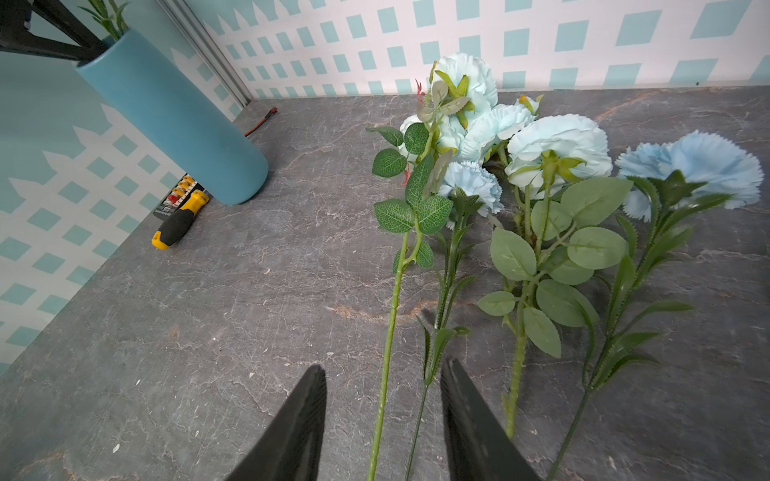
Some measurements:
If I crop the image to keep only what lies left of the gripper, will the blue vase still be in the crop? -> yes
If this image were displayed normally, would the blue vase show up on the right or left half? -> left
